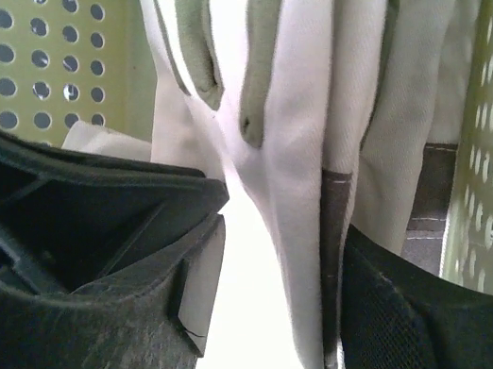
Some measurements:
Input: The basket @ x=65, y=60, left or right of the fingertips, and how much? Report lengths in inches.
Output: 4 left
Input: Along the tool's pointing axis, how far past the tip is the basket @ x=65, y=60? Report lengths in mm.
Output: 88
